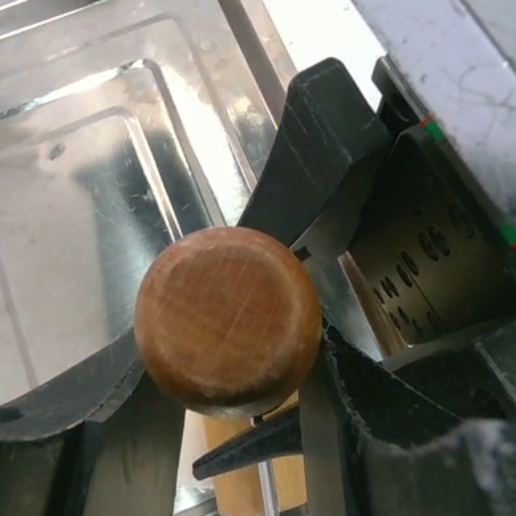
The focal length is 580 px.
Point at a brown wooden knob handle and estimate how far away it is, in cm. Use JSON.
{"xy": [227, 304], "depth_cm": 8.8}
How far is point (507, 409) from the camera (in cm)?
9.7
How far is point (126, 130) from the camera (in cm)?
29.4
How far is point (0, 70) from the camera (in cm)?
30.5
